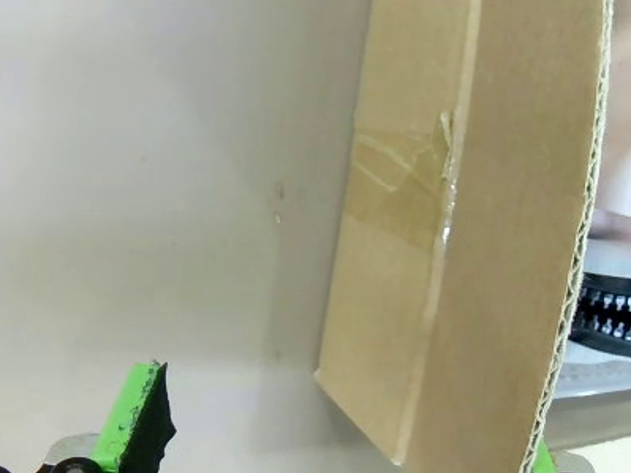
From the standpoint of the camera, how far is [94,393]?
11.18 inches

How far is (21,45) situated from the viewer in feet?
0.79

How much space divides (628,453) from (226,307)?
260 mm

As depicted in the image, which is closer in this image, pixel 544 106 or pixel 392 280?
pixel 544 106

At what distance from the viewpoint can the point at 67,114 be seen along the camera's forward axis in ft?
0.84

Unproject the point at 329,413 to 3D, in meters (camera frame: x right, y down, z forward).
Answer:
(0.009, 0.107, 0.338)

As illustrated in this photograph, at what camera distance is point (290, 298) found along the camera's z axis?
0.31 meters

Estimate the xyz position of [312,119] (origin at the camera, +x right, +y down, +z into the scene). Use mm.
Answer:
(-1, -62, 301)

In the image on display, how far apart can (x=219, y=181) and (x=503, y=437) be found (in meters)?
0.20

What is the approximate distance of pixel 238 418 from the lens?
0.32 meters

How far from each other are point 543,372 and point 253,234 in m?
0.20

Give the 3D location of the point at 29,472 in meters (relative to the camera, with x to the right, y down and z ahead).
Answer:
(-0.160, 0.133, 0.277)

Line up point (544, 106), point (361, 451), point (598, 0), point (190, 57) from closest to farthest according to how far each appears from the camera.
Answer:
point (598, 0), point (544, 106), point (190, 57), point (361, 451)

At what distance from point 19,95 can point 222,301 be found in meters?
0.15

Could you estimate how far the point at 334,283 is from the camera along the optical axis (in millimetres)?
314

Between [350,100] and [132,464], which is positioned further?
[350,100]

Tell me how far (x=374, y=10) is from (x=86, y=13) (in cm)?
15.1

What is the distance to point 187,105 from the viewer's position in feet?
0.91

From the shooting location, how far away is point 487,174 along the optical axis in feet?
0.56

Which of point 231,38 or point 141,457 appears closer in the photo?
point 141,457

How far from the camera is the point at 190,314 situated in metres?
0.30

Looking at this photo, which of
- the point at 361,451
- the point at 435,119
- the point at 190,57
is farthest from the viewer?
the point at 361,451
